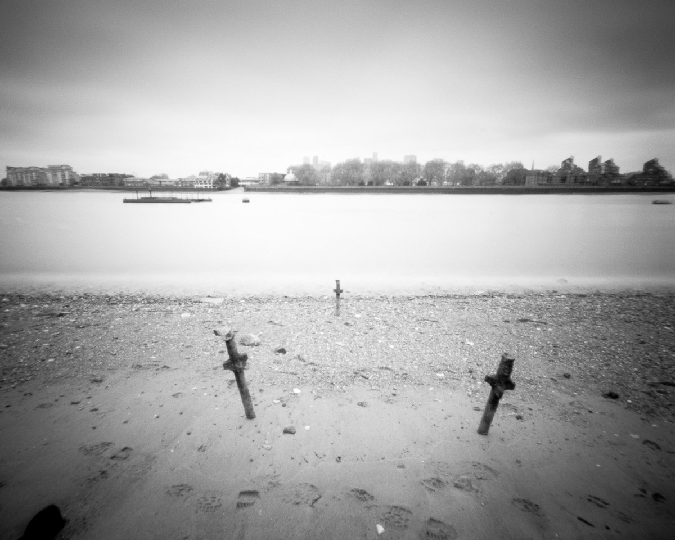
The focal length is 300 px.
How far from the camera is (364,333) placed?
7.59 m

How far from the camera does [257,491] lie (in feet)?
11.9

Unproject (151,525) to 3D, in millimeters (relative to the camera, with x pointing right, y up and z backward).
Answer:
(-2046, -2814, -3281)

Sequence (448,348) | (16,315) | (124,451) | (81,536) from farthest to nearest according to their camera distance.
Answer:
(16,315) → (448,348) → (124,451) → (81,536)

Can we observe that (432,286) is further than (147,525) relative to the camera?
Yes

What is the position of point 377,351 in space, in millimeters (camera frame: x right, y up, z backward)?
(890, -1823, -6688)

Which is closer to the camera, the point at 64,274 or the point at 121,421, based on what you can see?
the point at 121,421

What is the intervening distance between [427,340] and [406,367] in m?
1.35

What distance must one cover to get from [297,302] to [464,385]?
6041 millimetres

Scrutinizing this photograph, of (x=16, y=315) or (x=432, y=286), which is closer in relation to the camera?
(x=16, y=315)

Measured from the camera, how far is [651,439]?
4.27 m

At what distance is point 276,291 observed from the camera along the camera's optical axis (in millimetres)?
12555

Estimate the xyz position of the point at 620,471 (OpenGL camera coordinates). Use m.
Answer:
(3.63, -2.59, -3.82)

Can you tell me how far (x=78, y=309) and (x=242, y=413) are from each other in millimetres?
7818

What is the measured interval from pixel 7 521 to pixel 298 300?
7.79 m

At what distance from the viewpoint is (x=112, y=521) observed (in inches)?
129

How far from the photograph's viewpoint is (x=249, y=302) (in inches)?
396

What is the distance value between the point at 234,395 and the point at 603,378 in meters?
6.87

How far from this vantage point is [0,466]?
3848 millimetres

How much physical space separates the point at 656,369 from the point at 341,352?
6246 millimetres

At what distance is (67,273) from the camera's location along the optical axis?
53.2 ft

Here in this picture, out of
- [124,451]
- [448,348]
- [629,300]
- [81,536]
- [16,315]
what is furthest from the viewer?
[629,300]

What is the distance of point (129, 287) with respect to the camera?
13.1 meters
